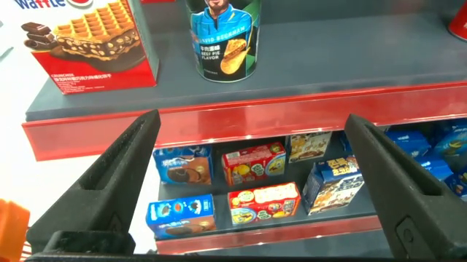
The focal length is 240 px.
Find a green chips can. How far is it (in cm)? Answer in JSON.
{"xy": [224, 40], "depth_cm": 20.2}
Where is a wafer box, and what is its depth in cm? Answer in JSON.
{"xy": [92, 44], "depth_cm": 19.6}
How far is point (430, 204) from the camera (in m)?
0.074
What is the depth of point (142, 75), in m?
0.224
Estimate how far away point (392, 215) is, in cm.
8.8
